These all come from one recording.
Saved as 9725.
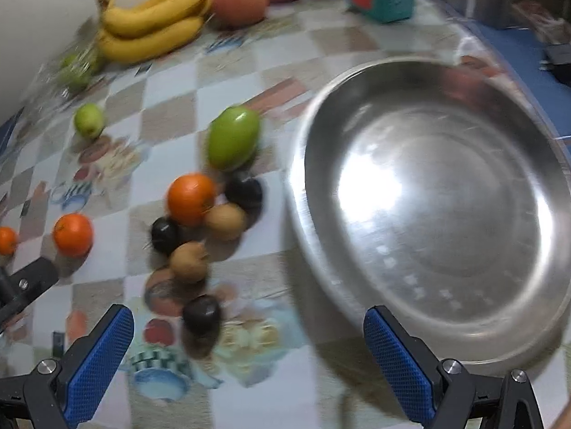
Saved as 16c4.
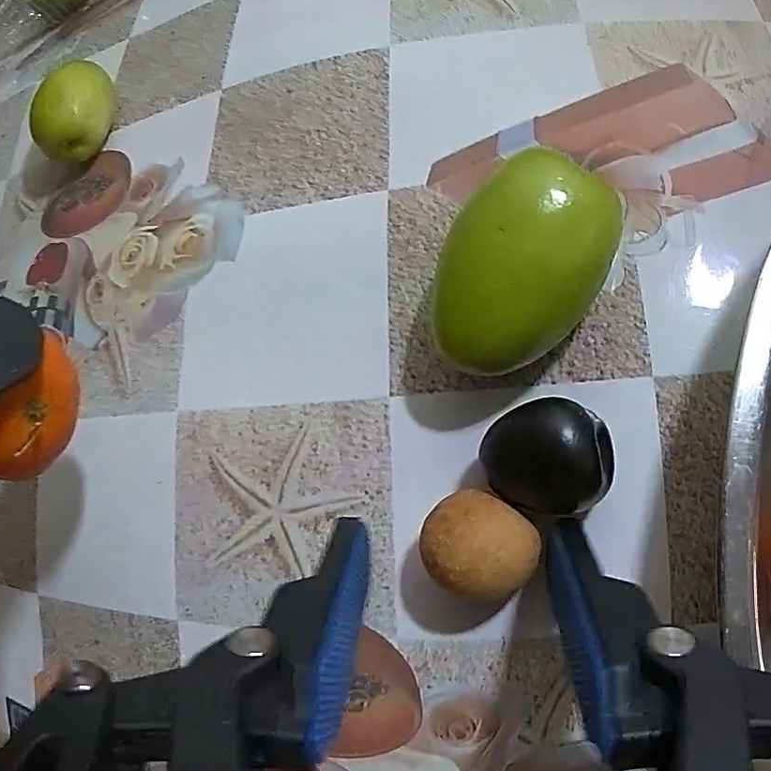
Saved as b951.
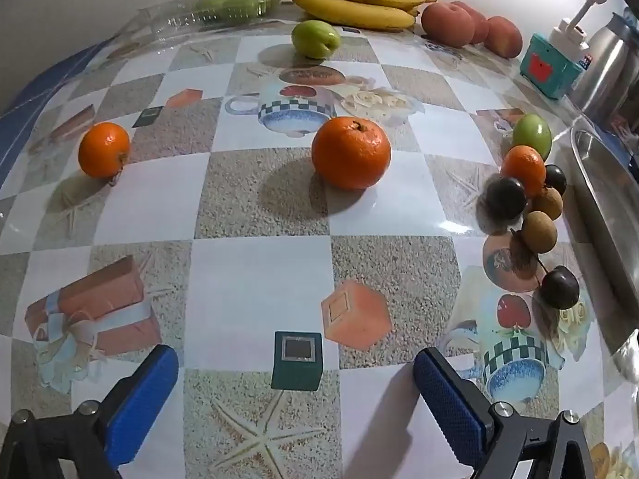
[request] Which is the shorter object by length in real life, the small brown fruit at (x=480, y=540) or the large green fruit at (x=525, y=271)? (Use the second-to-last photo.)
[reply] The small brown fruit
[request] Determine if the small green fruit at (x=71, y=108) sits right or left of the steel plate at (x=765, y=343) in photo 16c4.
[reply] Left
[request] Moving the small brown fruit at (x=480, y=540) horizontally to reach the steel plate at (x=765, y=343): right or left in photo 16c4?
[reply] Right
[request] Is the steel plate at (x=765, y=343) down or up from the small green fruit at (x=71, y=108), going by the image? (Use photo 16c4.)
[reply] Down
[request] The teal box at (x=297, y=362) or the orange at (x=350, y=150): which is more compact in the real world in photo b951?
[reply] The teal box
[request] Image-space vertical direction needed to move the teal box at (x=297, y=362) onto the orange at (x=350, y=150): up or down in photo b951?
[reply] Up
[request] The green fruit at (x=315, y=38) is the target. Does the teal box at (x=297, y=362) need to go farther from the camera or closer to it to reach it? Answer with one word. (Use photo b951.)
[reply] Farther
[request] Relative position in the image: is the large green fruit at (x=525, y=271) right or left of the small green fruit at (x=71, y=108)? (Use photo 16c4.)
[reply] Right
